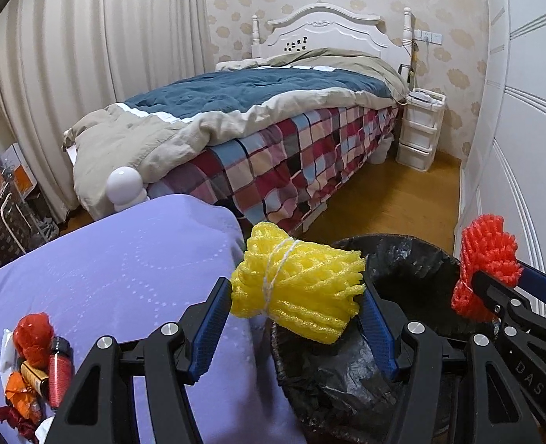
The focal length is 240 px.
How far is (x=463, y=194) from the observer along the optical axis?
1159mm

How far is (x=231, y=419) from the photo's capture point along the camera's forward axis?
10.4 cm

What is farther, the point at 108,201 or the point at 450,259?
the point at 108,201

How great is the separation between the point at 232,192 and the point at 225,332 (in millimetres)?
376

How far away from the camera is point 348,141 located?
0.899 metres

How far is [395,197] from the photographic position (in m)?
1.263

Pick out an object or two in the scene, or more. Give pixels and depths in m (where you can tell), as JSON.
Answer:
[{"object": "plaid cover", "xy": [289, 154], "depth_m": 0.625}, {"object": "white wardrobe", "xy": [542, 134]}, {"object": "small red bottle", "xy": [60, 375]}, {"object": "black bag", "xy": [406, 263], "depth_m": 0.288}]

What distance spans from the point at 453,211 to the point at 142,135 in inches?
59.28

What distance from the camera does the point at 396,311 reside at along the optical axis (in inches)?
3.10

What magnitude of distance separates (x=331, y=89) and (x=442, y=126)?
138.2cm

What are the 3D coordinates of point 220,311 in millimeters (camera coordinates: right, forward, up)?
(-23, 97, -38)

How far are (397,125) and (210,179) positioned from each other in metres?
1.558

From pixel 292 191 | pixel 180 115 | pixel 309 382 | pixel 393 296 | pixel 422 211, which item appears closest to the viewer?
pixel 309 382

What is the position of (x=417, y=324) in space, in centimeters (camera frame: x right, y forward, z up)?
(5.0, 6.7, -3.6)

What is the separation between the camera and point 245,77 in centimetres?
99.0

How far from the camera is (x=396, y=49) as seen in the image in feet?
4.190

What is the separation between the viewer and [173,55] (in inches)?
63.64

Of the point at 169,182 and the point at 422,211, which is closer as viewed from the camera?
the point at 169,182
